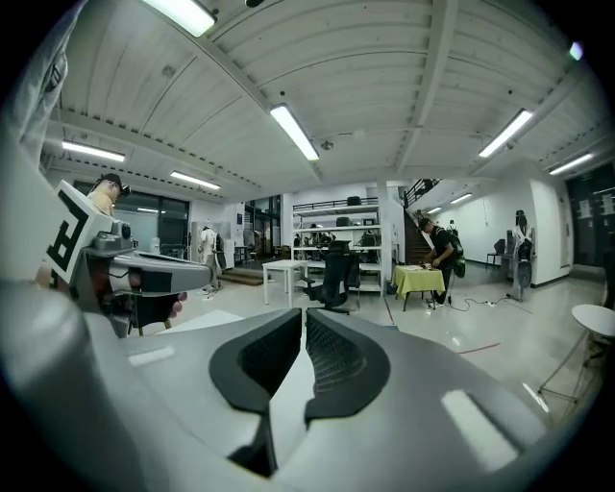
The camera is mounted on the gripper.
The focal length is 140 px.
**Question:** what depth is the point at <234, 282> at
(Unit: meters) No need to be exact. Just the number.
**Answer:** 3.8

**Question:** What's farther from the viewpoint: the point at <258, 237> or the point at <388, 317>?
**Answer:** point at <258, 237>

**Question:** Give the depth of the point at <358, 281> relative to the camera. (Unit: meters) No need to be exact. Just the number.
**Answer:** 2.2

